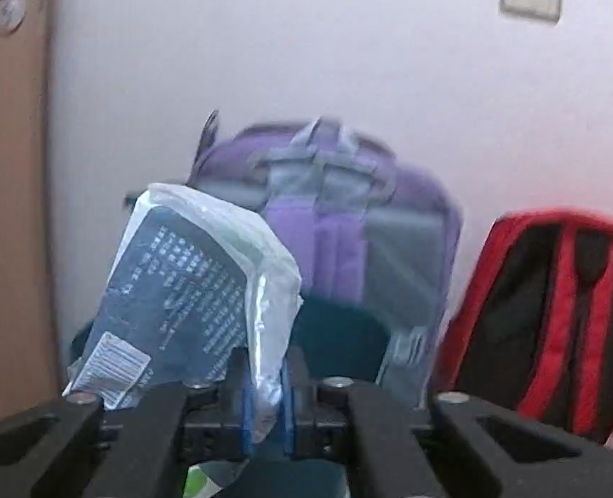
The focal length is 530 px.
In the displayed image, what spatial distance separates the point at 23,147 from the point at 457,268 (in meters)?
0.659

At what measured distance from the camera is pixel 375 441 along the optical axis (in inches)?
3.08

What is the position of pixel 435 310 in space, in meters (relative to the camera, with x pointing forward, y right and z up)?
(0.564, 0.141, -0.067)

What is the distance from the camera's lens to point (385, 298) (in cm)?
55.1

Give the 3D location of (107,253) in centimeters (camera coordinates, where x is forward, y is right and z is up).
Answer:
(84.8, -33.3, -0.9)

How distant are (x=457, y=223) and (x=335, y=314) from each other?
0.166 metres

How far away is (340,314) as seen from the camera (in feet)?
1.588

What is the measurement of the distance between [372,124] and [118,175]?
403 mm

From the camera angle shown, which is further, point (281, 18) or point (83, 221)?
point (83, 221)

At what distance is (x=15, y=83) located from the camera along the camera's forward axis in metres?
0.674

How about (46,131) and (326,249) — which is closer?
(326,249)

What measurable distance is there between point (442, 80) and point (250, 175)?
11.81 inches

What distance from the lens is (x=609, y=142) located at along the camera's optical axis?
62.0 centimetres

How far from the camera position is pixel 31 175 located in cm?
73.0

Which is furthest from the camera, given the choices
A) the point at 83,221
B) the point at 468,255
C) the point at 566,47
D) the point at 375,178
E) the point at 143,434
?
the point at 83,221

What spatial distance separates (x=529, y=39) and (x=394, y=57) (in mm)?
182

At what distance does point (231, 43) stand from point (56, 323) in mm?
603

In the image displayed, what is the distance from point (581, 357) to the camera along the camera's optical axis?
1.981 feet

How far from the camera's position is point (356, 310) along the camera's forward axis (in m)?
0.475

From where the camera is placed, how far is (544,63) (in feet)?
2.007

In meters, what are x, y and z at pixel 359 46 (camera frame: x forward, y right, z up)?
(0.663, 0.072, 0.267)

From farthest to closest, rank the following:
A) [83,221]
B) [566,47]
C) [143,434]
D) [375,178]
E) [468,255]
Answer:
[83,221], [468,255], [566,47], [375,178], [143,434]

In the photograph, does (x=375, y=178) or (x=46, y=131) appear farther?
(x=46, y=131)
